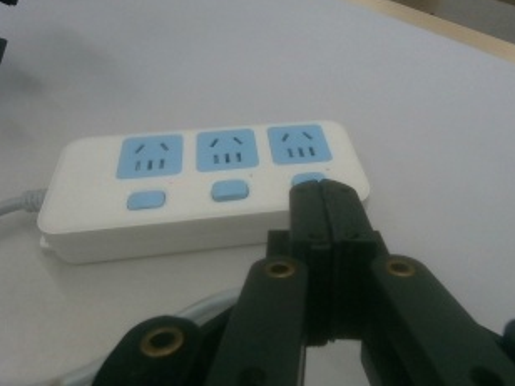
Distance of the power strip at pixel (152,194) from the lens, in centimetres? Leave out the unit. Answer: 18.2
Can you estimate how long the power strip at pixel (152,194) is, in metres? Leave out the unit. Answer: 0.164
